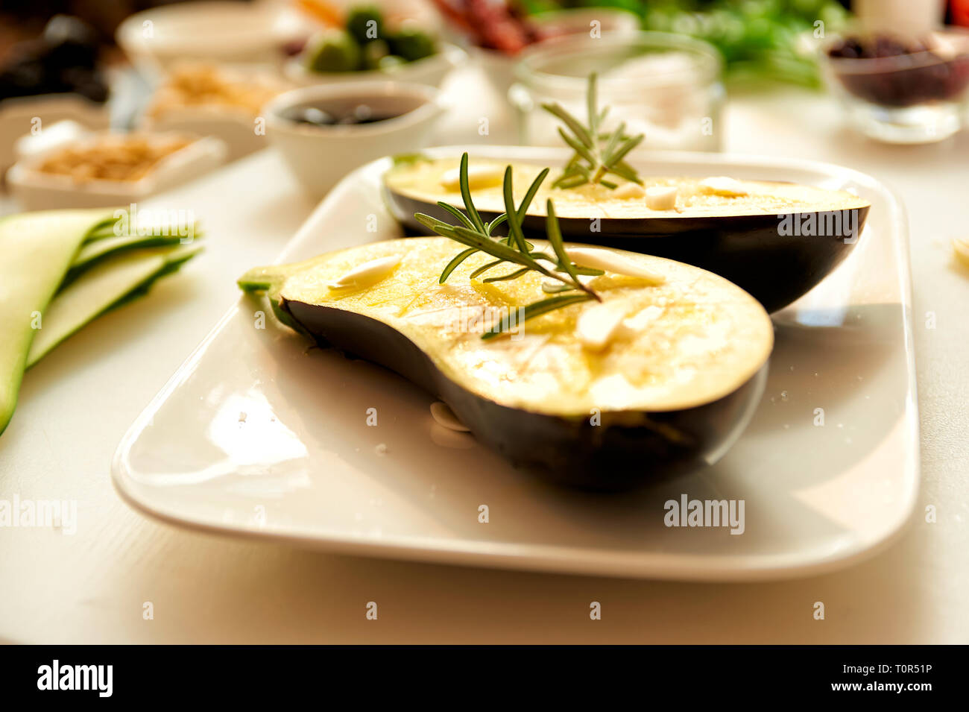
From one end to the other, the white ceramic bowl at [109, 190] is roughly 11.9 cm.
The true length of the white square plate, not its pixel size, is 25.0 cm.
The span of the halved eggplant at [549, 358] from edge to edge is 6.8 cm.
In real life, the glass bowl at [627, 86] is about 10.3 cm long.
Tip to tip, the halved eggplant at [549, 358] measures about 16.0 cm.
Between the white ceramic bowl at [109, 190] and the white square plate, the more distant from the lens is the white ceramic bowl.
